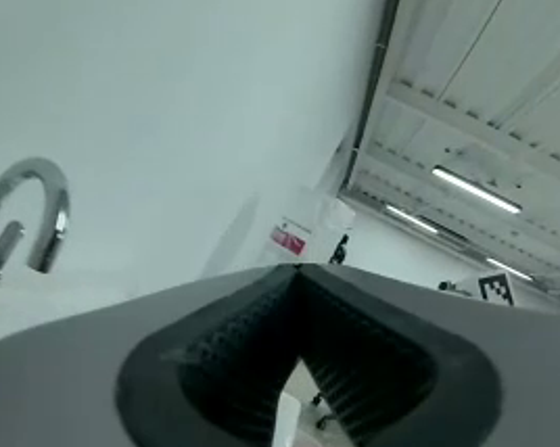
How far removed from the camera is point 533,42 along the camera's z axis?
152.1cm

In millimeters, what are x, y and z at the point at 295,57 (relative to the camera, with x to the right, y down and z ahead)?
(52, -573, 992)

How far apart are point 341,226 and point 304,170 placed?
3.412ft

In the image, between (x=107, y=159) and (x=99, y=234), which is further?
(x=99, y=234)

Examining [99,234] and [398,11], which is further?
[398,11]

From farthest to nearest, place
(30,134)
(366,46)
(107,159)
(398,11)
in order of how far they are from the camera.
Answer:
(366,46)
(398,11)
(107,159)
(30,134)

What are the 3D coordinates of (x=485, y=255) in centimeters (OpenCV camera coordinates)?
(466.6, 99.7, 674.1)

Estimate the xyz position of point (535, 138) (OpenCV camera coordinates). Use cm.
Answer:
(248.3, -64.7, 246.9)

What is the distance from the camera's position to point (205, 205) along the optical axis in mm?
1051

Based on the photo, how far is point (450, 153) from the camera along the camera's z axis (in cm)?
371.2

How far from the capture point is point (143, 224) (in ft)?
2.534

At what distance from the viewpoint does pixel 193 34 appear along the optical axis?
20.22 inches

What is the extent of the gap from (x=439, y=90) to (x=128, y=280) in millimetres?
2974

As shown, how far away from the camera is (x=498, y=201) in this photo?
3475mm

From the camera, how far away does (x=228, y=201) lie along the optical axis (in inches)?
48.02

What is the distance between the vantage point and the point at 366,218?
7222 millimetres

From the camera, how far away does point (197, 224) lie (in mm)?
1074

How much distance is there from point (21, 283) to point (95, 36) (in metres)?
0.446

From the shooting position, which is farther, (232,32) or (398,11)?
(398,11)

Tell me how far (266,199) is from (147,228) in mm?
963

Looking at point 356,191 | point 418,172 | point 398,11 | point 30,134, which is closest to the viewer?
point 30,134

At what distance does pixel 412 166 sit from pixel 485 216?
1.731 m

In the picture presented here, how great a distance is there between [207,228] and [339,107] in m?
1.516
